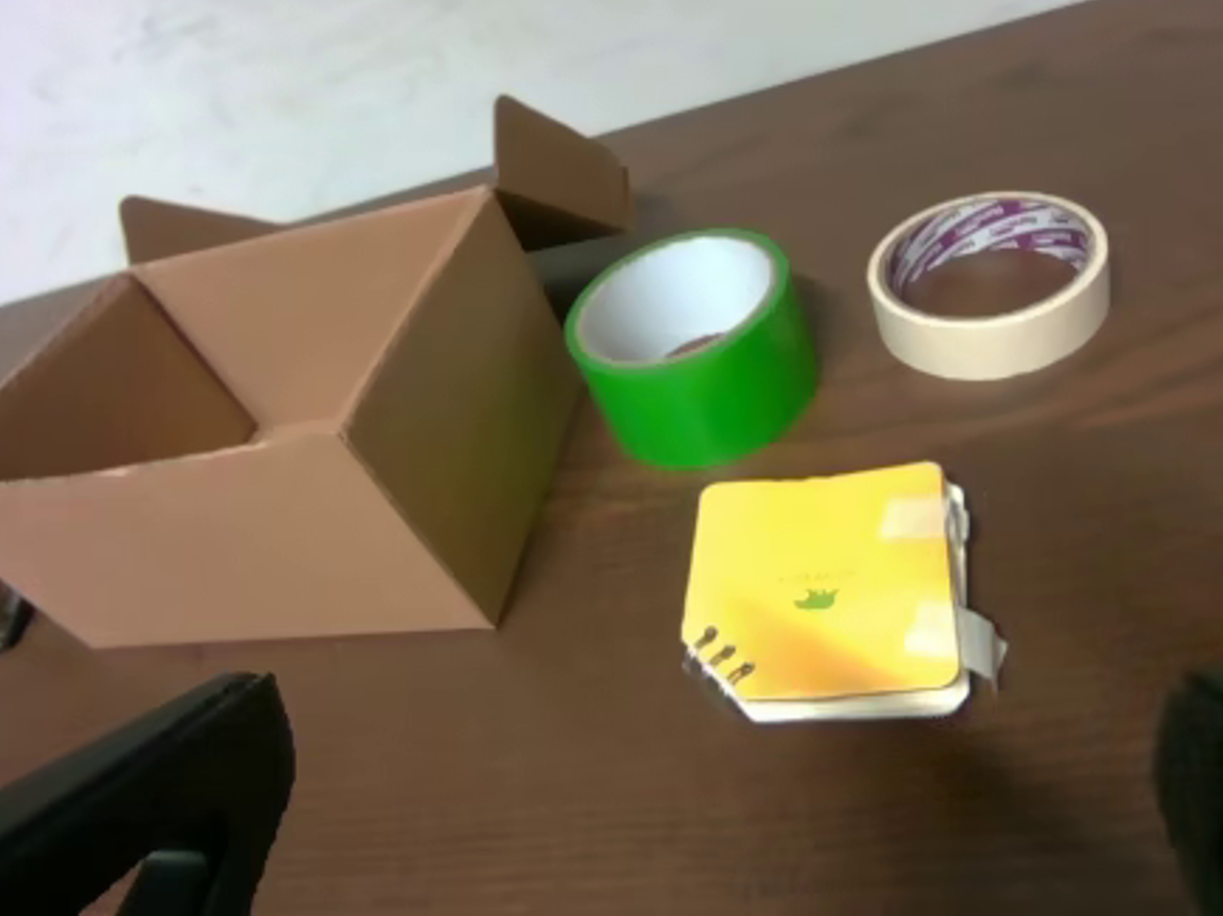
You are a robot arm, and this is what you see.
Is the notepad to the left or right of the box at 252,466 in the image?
right
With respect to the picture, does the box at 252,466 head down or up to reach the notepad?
down
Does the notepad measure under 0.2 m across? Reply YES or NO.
YES
